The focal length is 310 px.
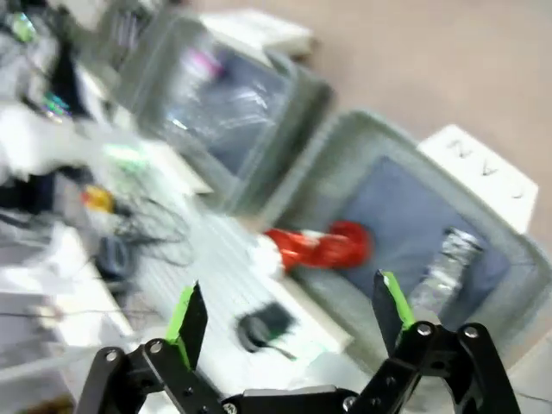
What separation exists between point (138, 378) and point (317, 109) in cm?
38.7

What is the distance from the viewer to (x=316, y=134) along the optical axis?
42.2 cm

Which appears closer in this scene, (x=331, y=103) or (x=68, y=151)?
(x=331, y=103)

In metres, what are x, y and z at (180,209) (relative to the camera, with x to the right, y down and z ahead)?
(-0.237, -0.010, 0.755)

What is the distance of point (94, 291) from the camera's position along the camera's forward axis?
854 mm

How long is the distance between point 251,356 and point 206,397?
0.669m

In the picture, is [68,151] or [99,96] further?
[68,151]

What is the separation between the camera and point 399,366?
0.262ft

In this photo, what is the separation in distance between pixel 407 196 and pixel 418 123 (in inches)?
3.65

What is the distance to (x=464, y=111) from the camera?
1.059 feet

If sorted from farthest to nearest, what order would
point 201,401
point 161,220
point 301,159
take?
point 161,220
point 301,159
point 201,401

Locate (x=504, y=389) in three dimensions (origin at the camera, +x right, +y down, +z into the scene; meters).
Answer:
(0.065, 0.050, 0.062)

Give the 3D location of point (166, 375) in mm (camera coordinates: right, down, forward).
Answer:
(-34, 50, 83)

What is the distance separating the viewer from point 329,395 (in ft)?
0.249

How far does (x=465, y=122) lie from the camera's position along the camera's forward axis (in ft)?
1.062

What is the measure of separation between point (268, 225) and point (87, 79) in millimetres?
590

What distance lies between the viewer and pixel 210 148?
0.515 m

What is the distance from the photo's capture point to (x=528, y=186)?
9.95 inches

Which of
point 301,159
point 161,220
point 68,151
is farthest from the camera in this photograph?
point 161,220

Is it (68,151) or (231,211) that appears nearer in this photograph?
(231,211)

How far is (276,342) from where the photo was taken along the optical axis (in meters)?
0.567

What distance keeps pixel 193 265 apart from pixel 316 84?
543 mm

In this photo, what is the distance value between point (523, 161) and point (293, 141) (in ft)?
0.970
